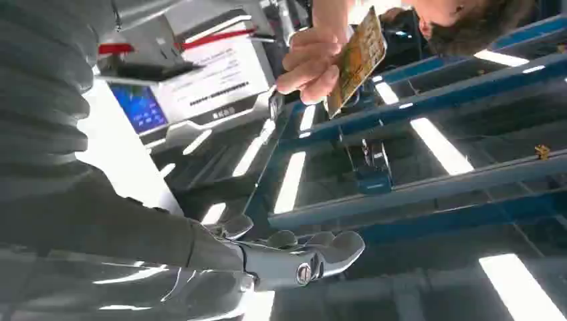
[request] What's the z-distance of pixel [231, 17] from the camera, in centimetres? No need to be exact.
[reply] around 643 centimetres
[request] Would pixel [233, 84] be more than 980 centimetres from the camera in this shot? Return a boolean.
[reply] false
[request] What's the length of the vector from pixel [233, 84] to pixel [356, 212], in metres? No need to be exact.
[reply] around 6.12 metres
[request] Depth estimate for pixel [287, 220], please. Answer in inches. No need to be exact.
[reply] around 108 inches
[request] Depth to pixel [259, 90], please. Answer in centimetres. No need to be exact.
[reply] around 785 centimetres
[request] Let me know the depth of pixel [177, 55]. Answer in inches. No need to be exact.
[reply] around 55 inches
